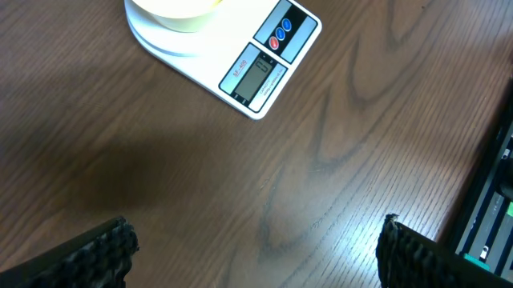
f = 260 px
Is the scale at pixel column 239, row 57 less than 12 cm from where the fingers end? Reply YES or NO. NO
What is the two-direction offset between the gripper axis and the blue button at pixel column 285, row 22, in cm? To line the gripper up with the blue button at pixel column 285, row 22, it should move 3.3 cm to the right and 6.7 cm up.
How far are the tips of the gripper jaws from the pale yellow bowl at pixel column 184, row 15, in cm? The straight-line distance between the gripper tips and the pale yellow bowl is 22.1 cm.
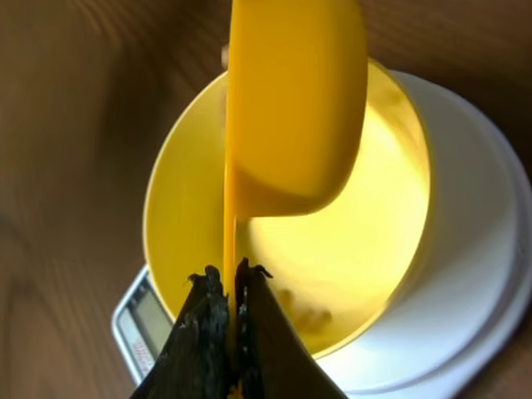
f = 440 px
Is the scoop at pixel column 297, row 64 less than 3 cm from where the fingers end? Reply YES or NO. NO
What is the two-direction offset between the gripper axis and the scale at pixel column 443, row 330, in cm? To line the gripper up with the scale, it should move 7.8 cm to the right and 4.8 cm down.
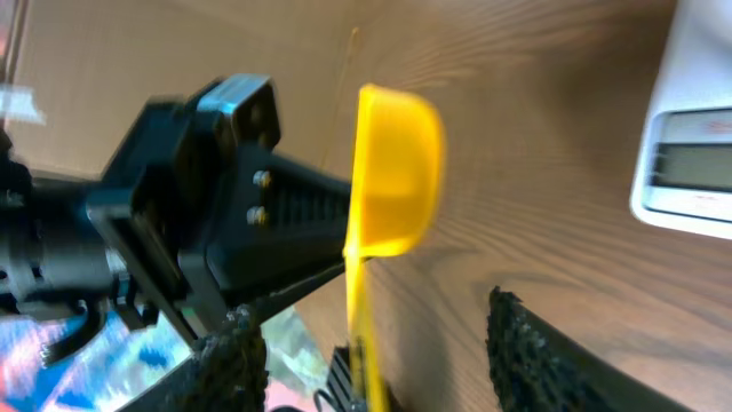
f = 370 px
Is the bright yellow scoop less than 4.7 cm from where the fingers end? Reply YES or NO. NO
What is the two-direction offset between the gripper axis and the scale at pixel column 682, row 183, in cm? To line the gripper up with the scale, it should move 16.7 cm to the right and 0.1 cm up.
